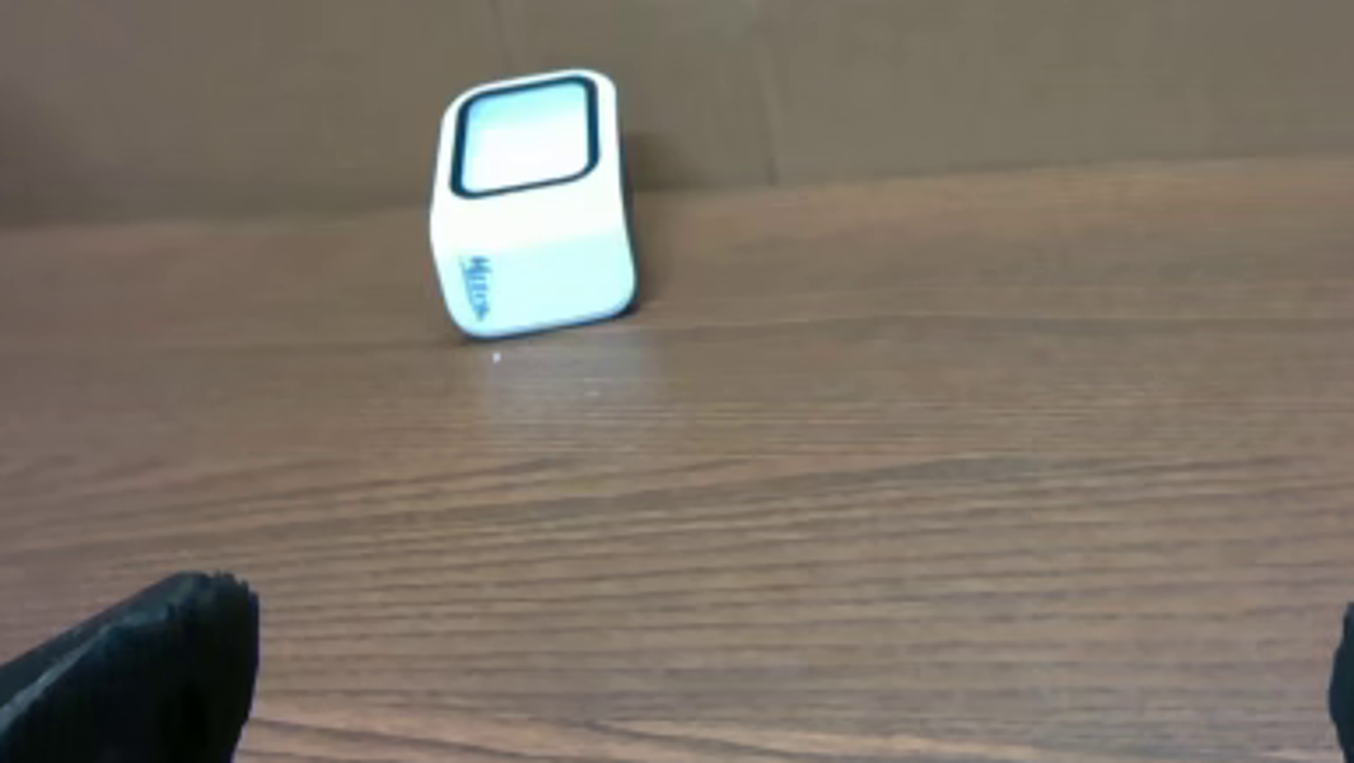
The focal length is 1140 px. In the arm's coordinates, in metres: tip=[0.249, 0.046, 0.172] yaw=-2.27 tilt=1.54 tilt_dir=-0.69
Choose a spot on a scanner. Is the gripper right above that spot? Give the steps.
Scanner: pixel (537, 201)
Spot straight below the gripper: below the image
Offset right in the image ≈ -0.141 m
Offset up in the image ≈ 0.396 m
Image right, in the arm's axes = (cos(yaw), sin(yaw)) = (cos(-2.27), sin(-2.27)) = (-0.644, -0.765)
Image up, in the arm's axes = (-sin(yaw), cos(yaw)) = (0.765, -0.644)
Move = offset right × image right + offset up × image up = -0.141 × (-0.644, -0.765) + 0.396 × (0.765, -0.644) = (0.394, -0.147) m
Target = tip + move = (0.249, 0.046) + (0.394, -0.147) = (0.643, -0.101) m
Length of the move = √(0.394² + (-0.147)²) = 0.421 m
Lined up (within 0.02 m)? 0.421 ≥ 0.02, so no
